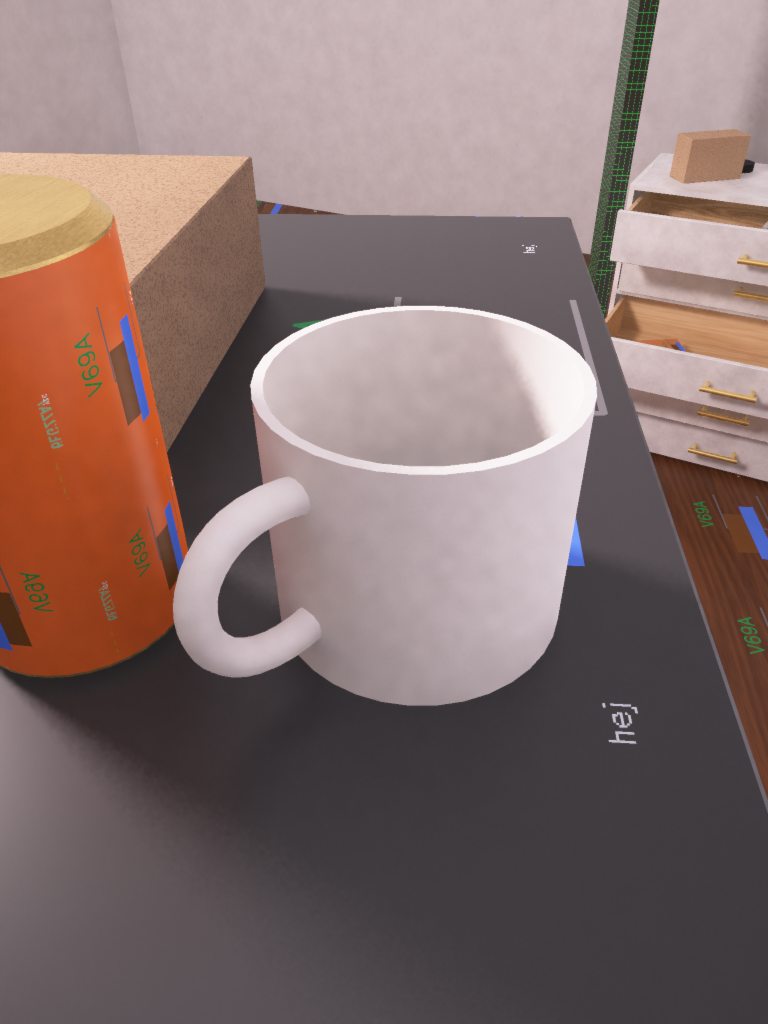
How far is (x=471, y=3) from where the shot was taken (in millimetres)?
2598

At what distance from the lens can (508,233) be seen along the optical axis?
0.515m

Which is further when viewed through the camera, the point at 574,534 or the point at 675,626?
the point at 574,534

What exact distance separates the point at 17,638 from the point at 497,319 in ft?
0.527

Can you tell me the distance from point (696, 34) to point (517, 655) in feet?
9.012

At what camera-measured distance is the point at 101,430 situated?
186 mm

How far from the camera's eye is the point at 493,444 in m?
0.254

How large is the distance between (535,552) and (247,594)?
10.1cm

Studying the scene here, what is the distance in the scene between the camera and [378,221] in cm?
53.8

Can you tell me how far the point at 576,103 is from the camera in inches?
102.88

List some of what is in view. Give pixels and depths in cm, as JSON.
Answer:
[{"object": "mug", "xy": [398, 538], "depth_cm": 17.9}]

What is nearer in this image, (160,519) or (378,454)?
(160,519)

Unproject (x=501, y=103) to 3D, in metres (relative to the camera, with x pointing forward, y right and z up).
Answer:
(2.727, 0.409, 1.422)

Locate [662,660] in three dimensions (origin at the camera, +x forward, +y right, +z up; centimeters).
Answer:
(22.7, 8.1, -4.3)

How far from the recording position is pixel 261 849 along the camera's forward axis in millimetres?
184

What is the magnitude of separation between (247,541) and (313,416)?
0.243 feet

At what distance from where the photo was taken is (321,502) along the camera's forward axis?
18.2cm

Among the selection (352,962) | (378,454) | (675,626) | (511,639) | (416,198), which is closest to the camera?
(352,962)
